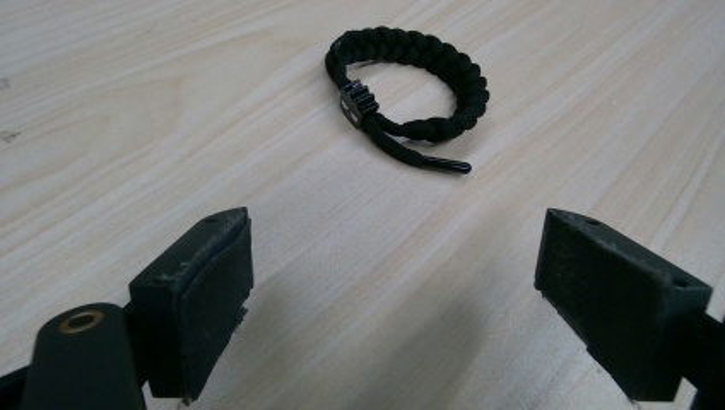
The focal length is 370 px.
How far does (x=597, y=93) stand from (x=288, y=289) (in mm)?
160

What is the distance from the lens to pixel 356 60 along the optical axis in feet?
0.518

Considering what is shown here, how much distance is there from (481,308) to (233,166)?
0.096 m

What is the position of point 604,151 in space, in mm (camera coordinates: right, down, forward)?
(99, -22, 151)

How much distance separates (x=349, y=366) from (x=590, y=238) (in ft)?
0.229

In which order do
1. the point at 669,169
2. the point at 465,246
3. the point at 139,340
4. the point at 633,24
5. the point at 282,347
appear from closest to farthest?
the point at 139,340
the point at 282,347
the point at 465,246
the point at 669,169
the point at 633,24

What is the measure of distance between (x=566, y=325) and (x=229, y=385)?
4.00 inches

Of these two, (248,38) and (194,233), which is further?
(248,38)

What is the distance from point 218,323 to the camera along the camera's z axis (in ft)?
0.244

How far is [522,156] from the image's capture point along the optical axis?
0.146m

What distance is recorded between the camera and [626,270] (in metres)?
0.069

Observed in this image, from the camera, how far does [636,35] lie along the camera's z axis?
191 millimetres

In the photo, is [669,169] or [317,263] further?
[669,169]

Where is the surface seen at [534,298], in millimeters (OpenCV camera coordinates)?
(55, 30, 119)

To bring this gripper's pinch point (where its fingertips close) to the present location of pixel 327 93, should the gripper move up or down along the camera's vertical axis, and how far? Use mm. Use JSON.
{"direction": "up", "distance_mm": 54}

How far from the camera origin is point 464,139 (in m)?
0.148

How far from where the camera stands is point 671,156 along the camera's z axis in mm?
153

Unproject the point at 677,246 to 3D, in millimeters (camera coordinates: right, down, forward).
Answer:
(114, 15, 133)

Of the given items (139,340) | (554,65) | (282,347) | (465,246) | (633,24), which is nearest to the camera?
(139,340)

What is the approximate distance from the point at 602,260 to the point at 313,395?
0.078 metres

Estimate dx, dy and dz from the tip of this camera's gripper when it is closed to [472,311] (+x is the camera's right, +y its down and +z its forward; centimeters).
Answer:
(2.5, 2.6, 0.1)

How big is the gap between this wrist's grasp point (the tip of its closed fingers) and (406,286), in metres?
0.019

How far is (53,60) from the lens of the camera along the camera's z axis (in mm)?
149

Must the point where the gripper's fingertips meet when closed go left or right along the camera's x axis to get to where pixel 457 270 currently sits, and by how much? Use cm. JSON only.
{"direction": "right", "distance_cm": 2.1}

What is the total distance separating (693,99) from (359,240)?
0.565 feet

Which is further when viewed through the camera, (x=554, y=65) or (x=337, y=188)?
(x=554, y=65)

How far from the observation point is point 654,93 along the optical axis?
0.171m
